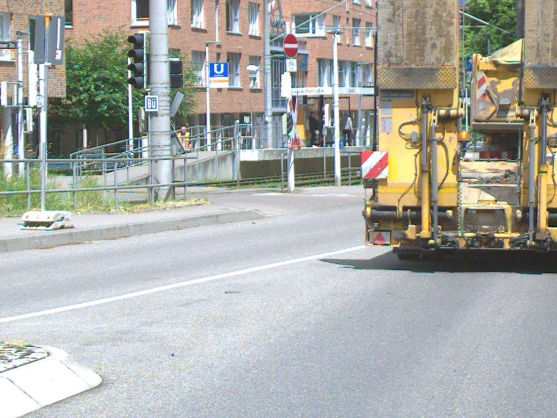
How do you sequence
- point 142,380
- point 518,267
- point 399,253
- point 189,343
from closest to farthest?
point 142,380 → point 189,343 → point 518,267 → point 399,253

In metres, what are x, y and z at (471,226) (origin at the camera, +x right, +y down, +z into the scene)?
(1.99, 0.18, 20.70)

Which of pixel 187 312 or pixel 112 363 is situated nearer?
pixel 112 363

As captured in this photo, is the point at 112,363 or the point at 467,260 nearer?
the point at 112,363

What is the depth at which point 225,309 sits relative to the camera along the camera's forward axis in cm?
1701

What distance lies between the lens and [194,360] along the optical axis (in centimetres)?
1329

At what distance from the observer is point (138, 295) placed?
18284 millimetres

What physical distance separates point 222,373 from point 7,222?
15472 millimetres

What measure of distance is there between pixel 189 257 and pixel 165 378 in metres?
11.1

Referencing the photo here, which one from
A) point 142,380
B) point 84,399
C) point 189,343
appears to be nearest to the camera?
point 84,399

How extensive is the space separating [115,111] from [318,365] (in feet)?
214

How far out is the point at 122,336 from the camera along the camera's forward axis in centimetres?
1475

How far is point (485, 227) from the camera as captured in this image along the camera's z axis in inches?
818

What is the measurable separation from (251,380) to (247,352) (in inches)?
59.6

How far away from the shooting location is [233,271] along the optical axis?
21.0m

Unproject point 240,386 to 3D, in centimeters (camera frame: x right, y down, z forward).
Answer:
(-23, 105, 1185)

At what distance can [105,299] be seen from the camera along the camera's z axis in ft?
58.2

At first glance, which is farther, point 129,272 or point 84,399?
point 129,272

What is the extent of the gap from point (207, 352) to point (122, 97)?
208 ft

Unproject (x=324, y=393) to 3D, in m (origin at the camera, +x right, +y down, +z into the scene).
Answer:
(0.26, 1.06, 11.61)

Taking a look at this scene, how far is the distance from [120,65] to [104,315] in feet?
203

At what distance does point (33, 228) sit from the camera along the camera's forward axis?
2608 cm

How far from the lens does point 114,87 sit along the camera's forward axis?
3021 inches
